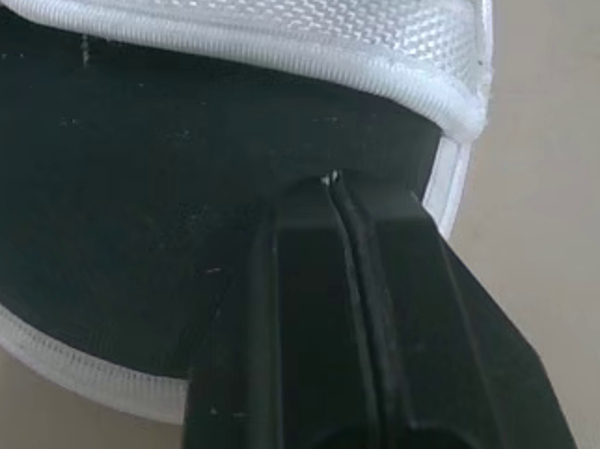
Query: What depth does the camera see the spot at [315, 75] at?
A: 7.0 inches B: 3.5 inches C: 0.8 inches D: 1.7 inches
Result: B
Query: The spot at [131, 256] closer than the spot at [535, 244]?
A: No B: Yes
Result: B
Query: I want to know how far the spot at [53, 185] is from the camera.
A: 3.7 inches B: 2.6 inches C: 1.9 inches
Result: A
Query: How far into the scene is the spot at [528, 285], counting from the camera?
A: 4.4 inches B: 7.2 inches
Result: A
